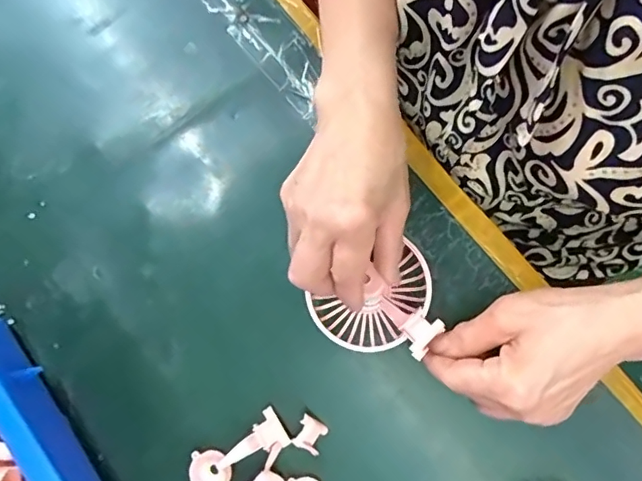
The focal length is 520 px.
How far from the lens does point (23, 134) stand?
0.440 m

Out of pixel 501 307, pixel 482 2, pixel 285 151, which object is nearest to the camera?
pixel 482 2

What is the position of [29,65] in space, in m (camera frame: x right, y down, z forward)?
(-0.242, -0.147, 0.452)

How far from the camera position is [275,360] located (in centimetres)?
39.4

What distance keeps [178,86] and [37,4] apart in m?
0.142

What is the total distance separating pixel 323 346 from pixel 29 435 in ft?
0.673

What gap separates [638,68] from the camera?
0.733 feet

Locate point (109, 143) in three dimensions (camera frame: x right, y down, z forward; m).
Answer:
(-0.170, -0.079, 0.433)

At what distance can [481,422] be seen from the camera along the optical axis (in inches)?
14.98

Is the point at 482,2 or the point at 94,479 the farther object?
the point at 94,479

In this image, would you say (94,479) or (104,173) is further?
(104,173)

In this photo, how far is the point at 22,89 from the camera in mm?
451

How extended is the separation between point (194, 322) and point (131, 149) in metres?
0.152

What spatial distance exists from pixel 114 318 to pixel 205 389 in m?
0.091

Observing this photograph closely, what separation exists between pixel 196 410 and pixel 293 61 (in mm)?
288

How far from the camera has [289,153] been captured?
42.9 centimetres

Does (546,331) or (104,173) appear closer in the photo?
(546,331)

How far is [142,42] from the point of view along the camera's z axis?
446mm

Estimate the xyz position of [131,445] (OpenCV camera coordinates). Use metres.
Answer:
(-0.138, 0.150, 0.392)

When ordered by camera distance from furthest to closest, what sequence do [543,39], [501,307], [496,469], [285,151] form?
[285,151] → [496,469] → [501,307] → [543,39]

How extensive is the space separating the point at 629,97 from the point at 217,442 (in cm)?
34.3

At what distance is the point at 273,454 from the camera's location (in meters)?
0.379

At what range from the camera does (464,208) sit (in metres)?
0.399
